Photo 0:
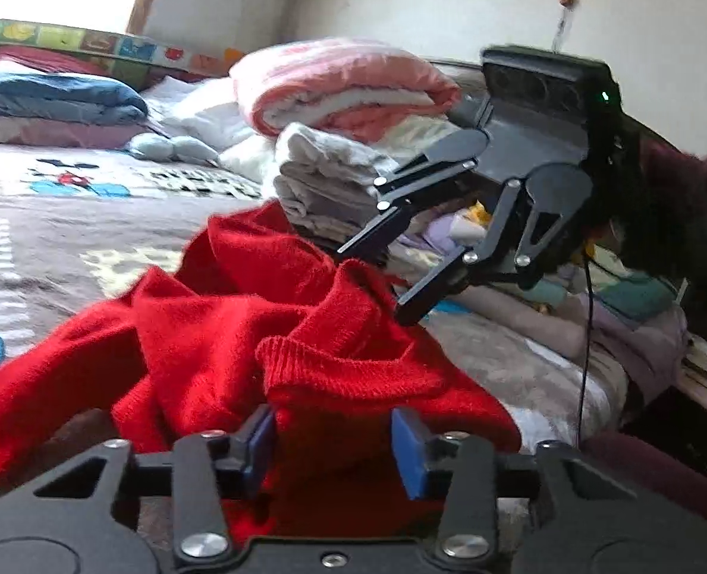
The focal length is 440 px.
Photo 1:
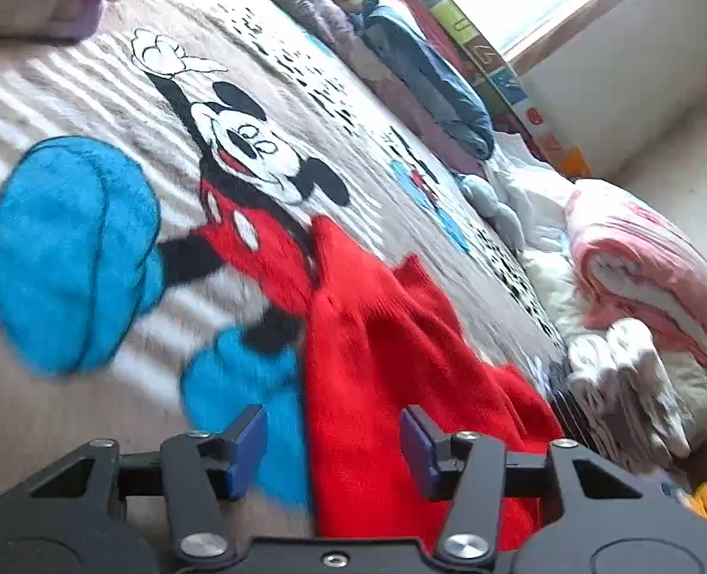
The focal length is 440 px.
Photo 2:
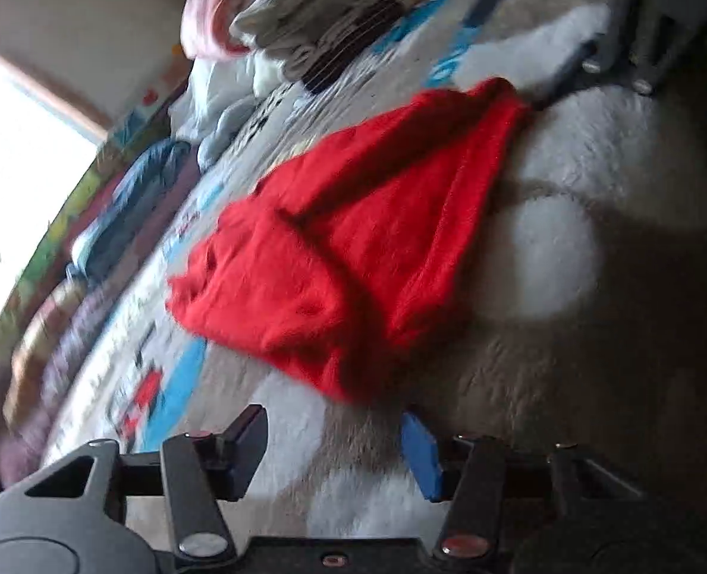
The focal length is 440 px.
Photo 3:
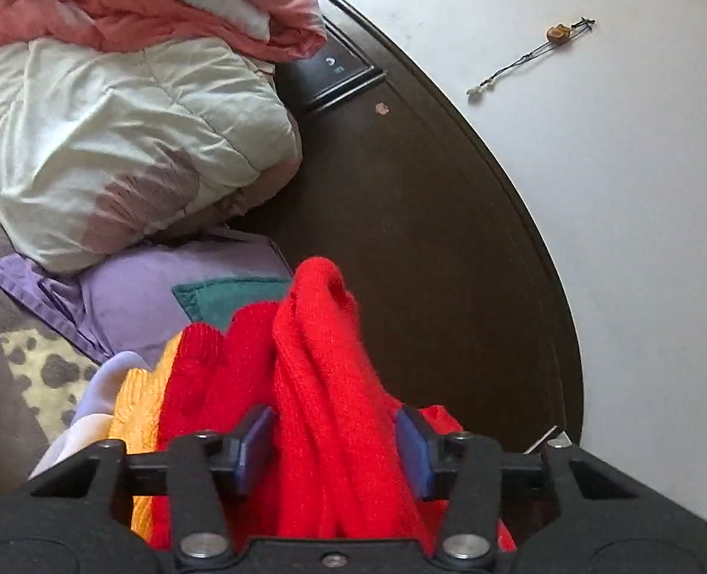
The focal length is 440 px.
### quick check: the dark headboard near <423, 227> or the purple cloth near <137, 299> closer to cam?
The purple cloth

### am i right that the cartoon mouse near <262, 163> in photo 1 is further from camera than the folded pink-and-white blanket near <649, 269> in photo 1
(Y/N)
N

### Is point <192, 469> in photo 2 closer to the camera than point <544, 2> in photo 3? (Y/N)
Y

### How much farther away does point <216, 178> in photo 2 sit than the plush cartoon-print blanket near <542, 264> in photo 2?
Around 79.8 cm

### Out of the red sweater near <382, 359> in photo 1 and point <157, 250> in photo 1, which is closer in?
Point <157, 250> in photo 1

